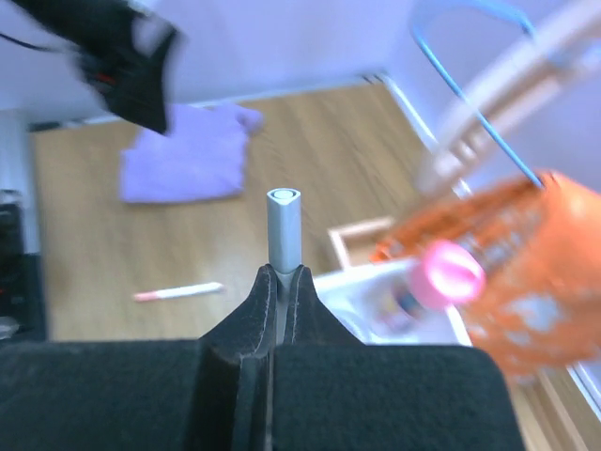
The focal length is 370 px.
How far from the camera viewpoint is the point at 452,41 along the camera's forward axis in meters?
0.683

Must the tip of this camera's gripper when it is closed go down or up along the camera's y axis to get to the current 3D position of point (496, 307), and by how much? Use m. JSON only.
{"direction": "down", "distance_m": 0.057}

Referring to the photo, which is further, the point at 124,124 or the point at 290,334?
the point at 124,124

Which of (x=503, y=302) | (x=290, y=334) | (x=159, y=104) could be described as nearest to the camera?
(x=290, y=334)

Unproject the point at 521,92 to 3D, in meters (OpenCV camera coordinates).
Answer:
(0.127, -0.078, 0.212)

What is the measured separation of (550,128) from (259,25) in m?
0.517

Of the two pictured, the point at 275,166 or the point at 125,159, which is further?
the point at 275,166

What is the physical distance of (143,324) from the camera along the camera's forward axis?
50.7 cm

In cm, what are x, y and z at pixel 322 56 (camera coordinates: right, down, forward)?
(4.1, -36.2, 77.8)

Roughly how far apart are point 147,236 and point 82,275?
0.343ft

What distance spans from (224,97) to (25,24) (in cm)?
34.0

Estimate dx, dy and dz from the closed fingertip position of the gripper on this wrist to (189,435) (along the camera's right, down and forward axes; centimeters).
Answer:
(-0.5, 0.1, -11.3)

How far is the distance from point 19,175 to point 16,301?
8.23 inches

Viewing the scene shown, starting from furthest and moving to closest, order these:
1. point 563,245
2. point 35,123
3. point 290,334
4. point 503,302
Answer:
1. point 35,123
2. point 503,302
3. point 563,245
4. point 290,334

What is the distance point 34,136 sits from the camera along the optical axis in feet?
2.017

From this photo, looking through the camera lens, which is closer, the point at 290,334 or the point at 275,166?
the point at 290,334

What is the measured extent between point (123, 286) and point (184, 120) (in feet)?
1.009

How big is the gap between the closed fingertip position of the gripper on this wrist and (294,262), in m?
0.012

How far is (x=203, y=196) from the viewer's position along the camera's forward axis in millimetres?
601

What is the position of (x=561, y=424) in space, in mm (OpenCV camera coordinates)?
(363, 276, 512)

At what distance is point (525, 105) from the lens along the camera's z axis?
0.225 metres

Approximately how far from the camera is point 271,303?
0.346ft

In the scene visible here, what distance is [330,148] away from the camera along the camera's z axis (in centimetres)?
71.3

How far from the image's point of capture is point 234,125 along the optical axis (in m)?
0.630

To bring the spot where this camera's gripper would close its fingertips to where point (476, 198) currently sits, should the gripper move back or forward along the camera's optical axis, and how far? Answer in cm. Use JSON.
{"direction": "forward", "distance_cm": 15.6}

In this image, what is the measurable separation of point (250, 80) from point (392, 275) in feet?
1.963

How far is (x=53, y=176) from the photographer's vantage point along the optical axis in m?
0.587
